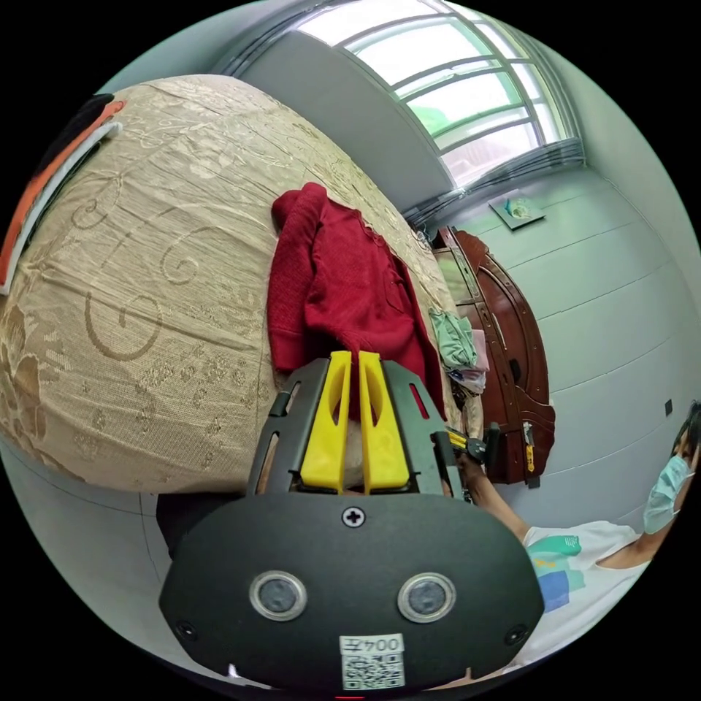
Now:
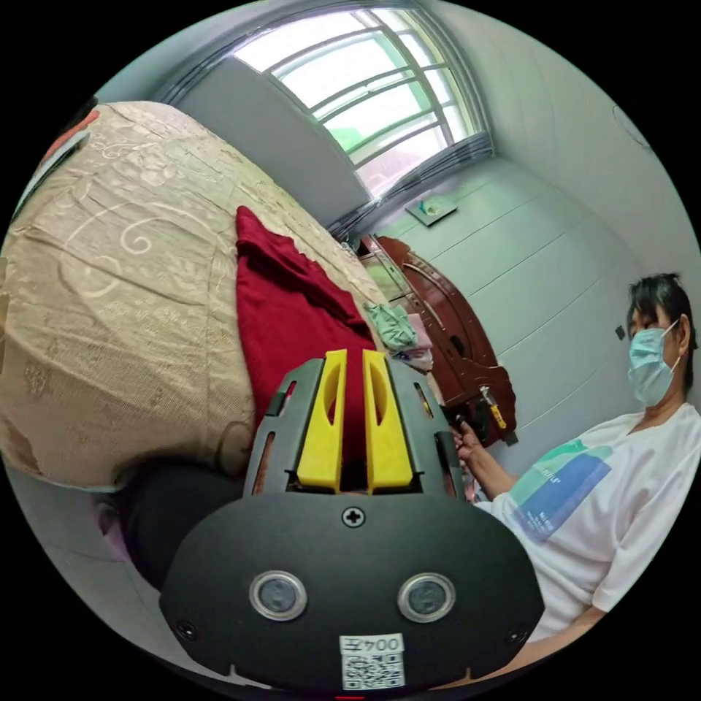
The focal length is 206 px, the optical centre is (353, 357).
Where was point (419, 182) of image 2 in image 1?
[508, 179]
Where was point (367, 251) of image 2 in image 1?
[443, 244]
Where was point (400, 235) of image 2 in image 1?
[481, 233]
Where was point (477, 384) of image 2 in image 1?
[522, 418]
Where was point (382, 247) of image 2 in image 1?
[459, 243]
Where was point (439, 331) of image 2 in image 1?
[501, 350]
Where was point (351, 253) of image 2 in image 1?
[425, 244]
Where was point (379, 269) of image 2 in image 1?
[452, 266]
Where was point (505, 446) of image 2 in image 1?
[525, 489]
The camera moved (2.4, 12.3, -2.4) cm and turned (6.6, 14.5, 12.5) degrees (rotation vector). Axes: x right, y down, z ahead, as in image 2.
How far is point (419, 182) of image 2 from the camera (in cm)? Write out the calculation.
Same point in image 1: (508, 179)
Lens distortion: too large to triangulate
Depth ≈ 203.8 cm
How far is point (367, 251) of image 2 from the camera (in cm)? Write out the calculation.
Same point in image 1: (443, 244)
Lens distortion: too large to triangulate
Depth ≈ 210.3 cm
